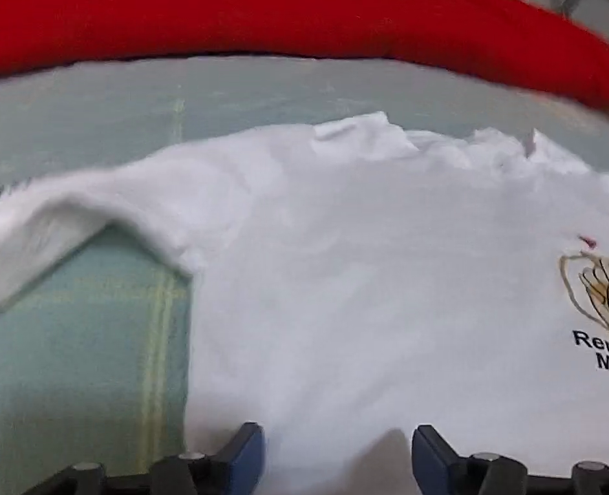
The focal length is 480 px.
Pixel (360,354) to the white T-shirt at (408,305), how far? A straight line from pixel (360,354) to the white T-shirt at (408,305) would be 4.0 cm long.
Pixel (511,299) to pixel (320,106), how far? A straight line from pixel (511,299) to pixel (320,106) would be 28.2 cm long.
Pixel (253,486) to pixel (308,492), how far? A straight line from pixel (253,486) to pixel (308,492) would be 2.7 cm long.
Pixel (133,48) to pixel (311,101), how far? A straight line from pixel (133,48) to pixel (311,101) would be 25.2 cm long.
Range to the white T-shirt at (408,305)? The depth at the white T-shirt at (408,305) is 21.0 cm.
